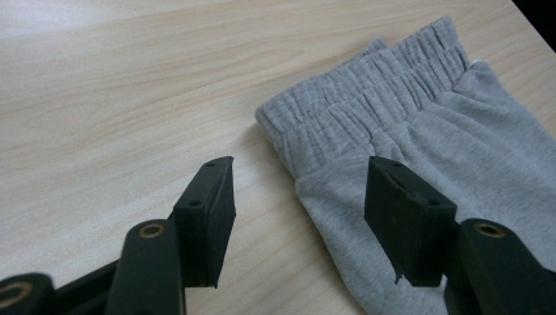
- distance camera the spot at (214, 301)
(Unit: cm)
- 13.1 cm
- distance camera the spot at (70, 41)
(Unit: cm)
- 15.0 cm
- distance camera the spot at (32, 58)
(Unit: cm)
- 14.1 cm
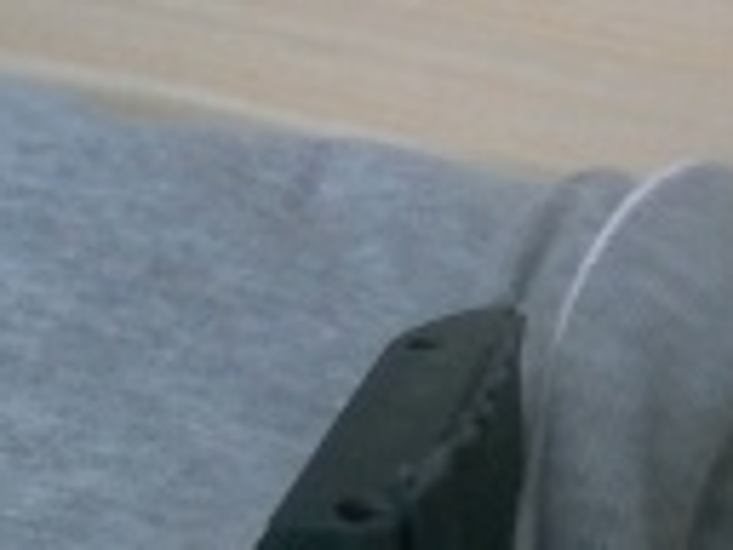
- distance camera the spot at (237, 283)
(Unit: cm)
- 15.1 cm
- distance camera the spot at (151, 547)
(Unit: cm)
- 12.7 cm
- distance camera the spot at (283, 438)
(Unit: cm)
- 13.3 cm
